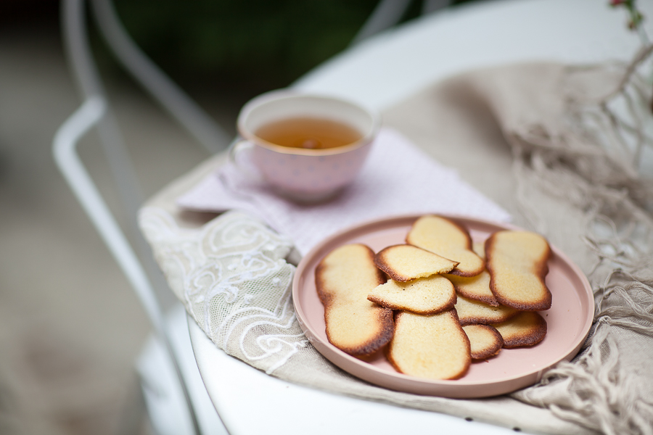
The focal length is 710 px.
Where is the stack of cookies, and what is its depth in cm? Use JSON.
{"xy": [435, 298], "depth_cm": 43.0}
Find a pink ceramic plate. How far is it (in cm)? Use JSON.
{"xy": [479, 374], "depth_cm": 41.2}
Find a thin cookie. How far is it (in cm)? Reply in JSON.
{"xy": [352, 301], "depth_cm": 44.1}
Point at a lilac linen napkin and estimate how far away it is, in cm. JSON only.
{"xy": [357, 204], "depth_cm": 58.7}
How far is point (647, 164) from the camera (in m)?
0.618
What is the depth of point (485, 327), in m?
0.430
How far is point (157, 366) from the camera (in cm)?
63.4
